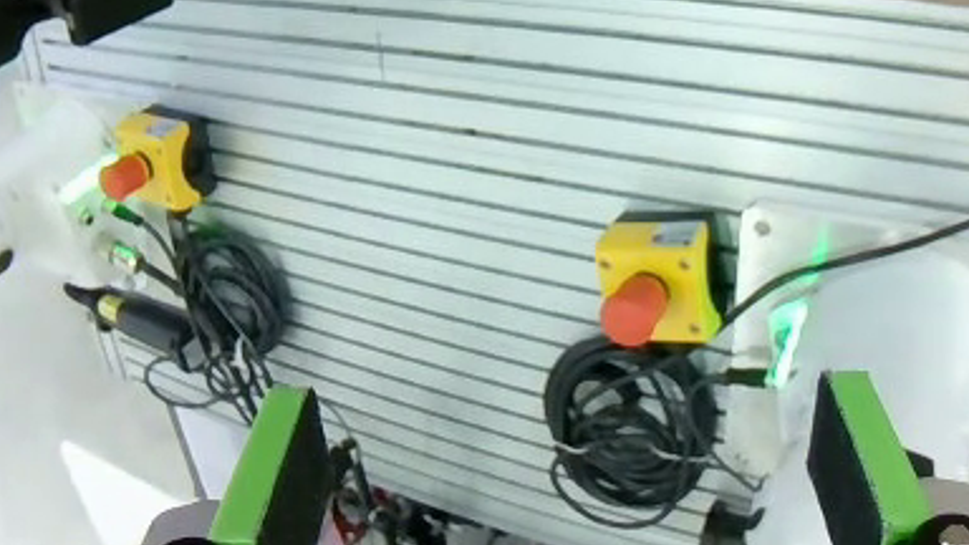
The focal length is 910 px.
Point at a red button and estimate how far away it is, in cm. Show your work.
Pixel: (632, 316)
Endpoints: (610, 337), (663, 283)
Size in pixels = √((663 − 610)² + (337 − 283)²) = 76 px
Physical size ≈ 4.9 cm
Distance = focal length × physical size / size in pixels = 910 × 4.9 / 76 = 58.7 cm
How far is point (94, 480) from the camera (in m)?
1.073
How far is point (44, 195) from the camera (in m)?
0.795
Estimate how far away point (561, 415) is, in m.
0.721
